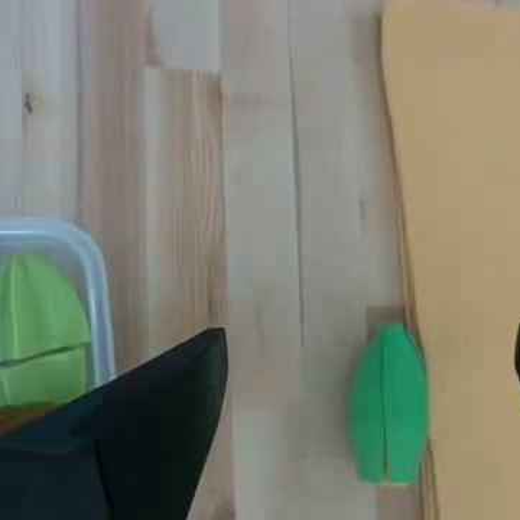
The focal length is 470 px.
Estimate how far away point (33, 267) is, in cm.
21.0
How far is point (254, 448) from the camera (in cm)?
26.9
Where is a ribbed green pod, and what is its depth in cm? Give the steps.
Position in the image: (387, 416)
Opposite edges: (387, 325), (387, 484)
Apparent size = 484 - 325 = 159 px
Real size ~ 8.7 cm
Distance = focal length * real size / apparent size = 470 * 8.7 / 159 = 25.7 cm
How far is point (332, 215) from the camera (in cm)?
30.0
